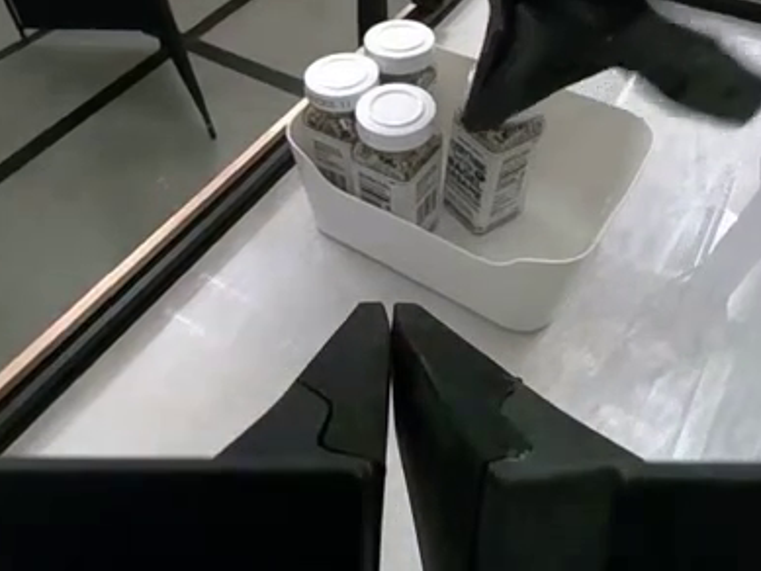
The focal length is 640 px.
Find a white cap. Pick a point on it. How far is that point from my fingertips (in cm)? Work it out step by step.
Where the fingertips would meet: pixel (393, 335), depth ≈ 11.0 cm
White cap: pixel (398, 104), depth ≈ 34.7 cm
Ahead = object depth - fingertip depth = 34.7 - 11.0 = 23.7 cm
Right of the fingertips ≈ 2.4 cm
Down from the fingertips ≈ -8.4 cm
Total distance = √(ahead² + right² + down²) = √(23.7² + 2.4² + (-8.4)²) = 25.3 cm
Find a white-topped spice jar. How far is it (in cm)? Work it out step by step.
Position in the image: (398, 153)
Opposite edges: (398, 85), (398, 216)
Span in the image = 216 - 85 = 131 px
True span ≈ 7.5 cm
Depth = focal length · true span / span in the image = 640 · 7.5 / 131 = 36.6 cm
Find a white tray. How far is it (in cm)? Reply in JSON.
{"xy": [501, 270], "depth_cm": 33.7}
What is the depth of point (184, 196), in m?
1.685
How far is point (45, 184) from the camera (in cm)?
176.5
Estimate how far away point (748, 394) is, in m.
0.341
